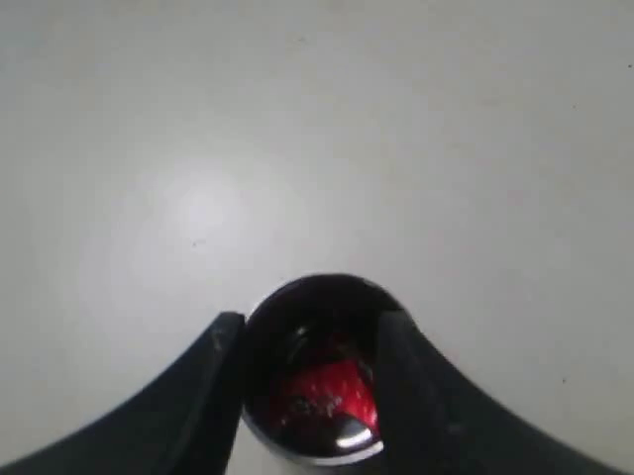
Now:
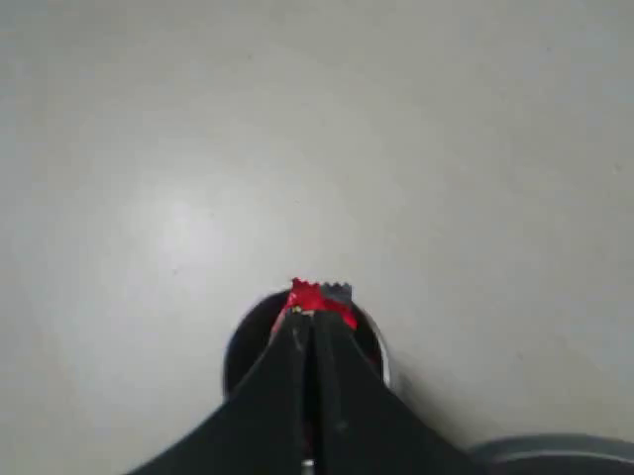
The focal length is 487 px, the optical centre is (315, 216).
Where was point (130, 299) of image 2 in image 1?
[142, 270]
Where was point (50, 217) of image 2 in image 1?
[70, 175]
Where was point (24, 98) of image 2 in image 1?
[58, 51]
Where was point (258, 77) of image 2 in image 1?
[303, 54]
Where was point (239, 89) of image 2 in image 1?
[282, 64]
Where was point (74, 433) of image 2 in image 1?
[67, 406]
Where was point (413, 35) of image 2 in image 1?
[476, 26]
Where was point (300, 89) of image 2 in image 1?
[347, 71]
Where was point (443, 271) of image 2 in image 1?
[485, 283]
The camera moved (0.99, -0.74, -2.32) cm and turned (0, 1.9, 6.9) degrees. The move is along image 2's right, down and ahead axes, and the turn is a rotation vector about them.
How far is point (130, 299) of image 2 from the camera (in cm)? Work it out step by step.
In image 1: (142, 270)
Lens distortion: small
Corrected for the turn = (142, 270) rotated by (0, -1.9, -6.9) degrees = (132, 292)
Disparity in y = 292 - 299 = -7 px, too small to triangulate
Depth by eye ≈ 30.3 cm
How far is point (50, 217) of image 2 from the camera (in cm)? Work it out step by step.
In image 1: (70, 175)
Lens distortion: small
Corrected for the turn = (70, 175) rotated by (0, -1.9, -6.9) degrees = (46, 206)
Disparity in y = 206 - 217 = -11 px
Pixels from centre = 206 - 216 = -10 px
Depth = (focal length * move down - pixels from centre * move ahead) / disparity = (487 * (-0.74) - (-10) * (-2.32)) / (-11) = (-360.38 - 23.2) / (-11) = -383.58 / (-11) = 34.9 cm
